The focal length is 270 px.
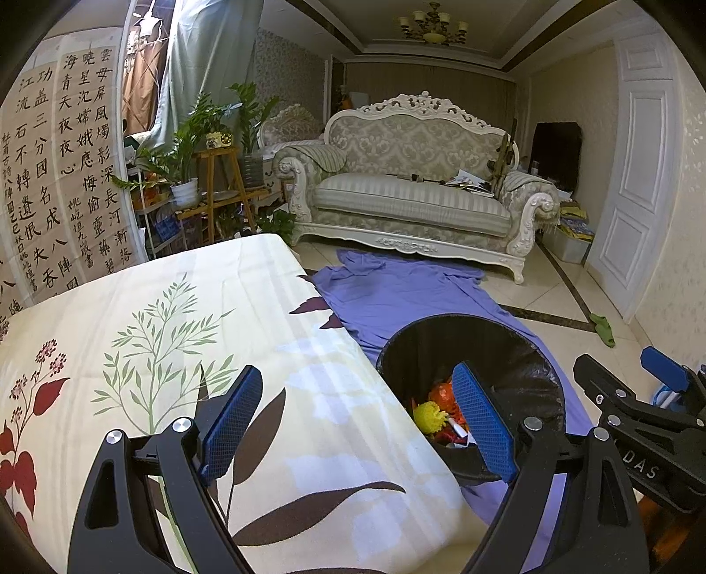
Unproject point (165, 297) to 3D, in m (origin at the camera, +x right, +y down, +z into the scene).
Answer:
(-0.272, 0.001, 0.315)

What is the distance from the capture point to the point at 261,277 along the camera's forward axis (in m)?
0.361

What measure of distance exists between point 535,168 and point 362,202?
287.8cm

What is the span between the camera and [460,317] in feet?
1.362

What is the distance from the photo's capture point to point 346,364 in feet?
0.800

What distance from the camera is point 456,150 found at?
5.919 feet

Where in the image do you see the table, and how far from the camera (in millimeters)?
(176, 353), 236 millimeters

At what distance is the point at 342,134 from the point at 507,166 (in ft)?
4.456

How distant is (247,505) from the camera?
131mm

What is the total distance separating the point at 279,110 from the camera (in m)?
2.912

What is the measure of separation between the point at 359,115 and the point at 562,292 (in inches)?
85.53

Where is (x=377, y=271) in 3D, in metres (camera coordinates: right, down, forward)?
(0.126, -0.151, 1.605)

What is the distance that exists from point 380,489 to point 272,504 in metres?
0.075

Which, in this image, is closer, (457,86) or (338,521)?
(338,521)

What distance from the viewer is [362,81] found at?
4129mm

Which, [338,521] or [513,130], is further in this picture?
[513,130]

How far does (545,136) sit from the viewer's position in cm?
257.9

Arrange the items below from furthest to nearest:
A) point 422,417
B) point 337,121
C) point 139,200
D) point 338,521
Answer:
point 337,121 > point 139,200 > point 422,417 > point 338,521
